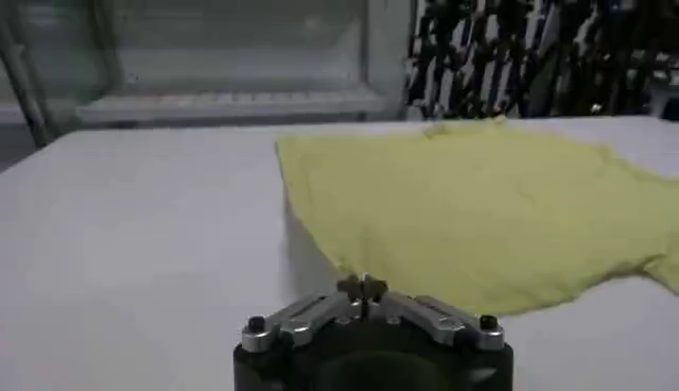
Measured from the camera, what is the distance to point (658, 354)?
0.231 meters

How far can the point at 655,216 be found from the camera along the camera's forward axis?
38.1cm

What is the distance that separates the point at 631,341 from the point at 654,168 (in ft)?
1.322

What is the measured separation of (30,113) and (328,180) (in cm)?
86.4

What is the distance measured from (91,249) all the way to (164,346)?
153 millimetres

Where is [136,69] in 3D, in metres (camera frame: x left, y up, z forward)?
(0.739, 0.470, 1.256)

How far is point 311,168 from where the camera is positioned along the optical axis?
47.7 centimetres

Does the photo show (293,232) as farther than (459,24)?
No

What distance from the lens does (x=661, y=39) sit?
1.318 metres

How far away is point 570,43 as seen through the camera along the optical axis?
134.5 cm

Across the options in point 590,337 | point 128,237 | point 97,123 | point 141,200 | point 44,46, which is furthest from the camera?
point 97,123

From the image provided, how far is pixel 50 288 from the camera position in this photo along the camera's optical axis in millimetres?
271

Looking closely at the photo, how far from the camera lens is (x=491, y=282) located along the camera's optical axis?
11.18 inches

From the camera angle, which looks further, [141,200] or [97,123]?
[97,123]

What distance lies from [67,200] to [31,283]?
14.9cm

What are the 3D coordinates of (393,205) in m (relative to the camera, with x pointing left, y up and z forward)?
(-0.059, -0.006, 0.393)

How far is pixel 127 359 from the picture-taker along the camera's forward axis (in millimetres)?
218

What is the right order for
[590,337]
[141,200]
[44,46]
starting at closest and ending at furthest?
[590,337], [141,200], [44,46]

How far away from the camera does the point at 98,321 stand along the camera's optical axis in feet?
0.799

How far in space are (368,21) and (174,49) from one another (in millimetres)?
711

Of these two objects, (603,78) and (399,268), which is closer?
(399,268)

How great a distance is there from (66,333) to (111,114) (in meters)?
0.934

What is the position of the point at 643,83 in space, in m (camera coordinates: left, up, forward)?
(-1.166, 0.448, 1.339)
